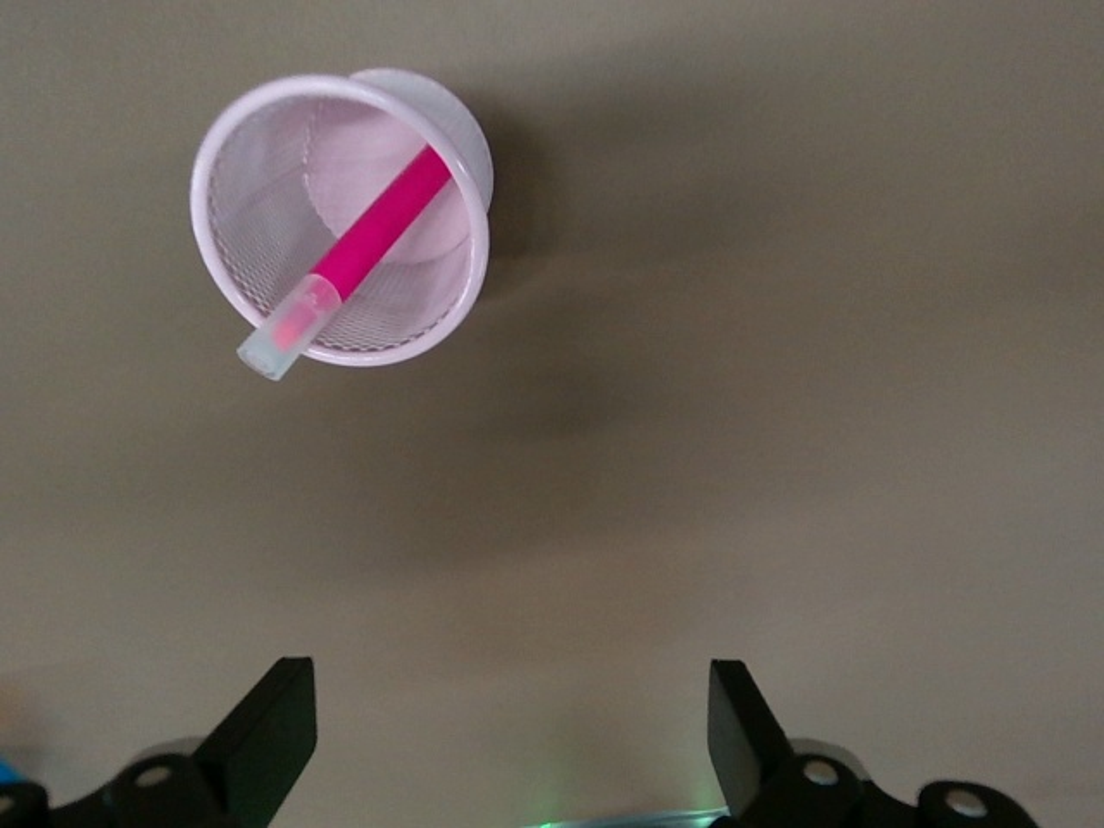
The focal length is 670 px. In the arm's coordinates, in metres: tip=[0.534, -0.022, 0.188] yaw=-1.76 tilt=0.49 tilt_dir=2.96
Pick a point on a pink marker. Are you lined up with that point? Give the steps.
Pink marker: at (356, 252)
Going straight down, the gripper lands at: (531, 329)
Offset right in the picture ≈ -0.058 m
Offset up in the picture ≈ 0.064 m
Picture right, in the arm's axes = (cos(yaw), sin(yaw)) = (cos(-1.76), sin(-1.76)) = (-0.188, -0.982)
Picture up, in the arm's axes = (-sin(yaw), cos(yaw)) = (0.982, -0.188)
Move = offset right × picture right + offset up × picture up = -0.058 × (-0.188, -0.982) + 0.064 × (0.982, -0.188) = (0.074, 0.045) m
New position = tip + move = (0.534, -0.022) + (0.074, 0.045) = (0.608, 0.023) m
Length of the move = √(0.074² + 0.045²) = 0.087 m
Lined up (within 0.02 m)? 0.087 ≥ 0.02, so no
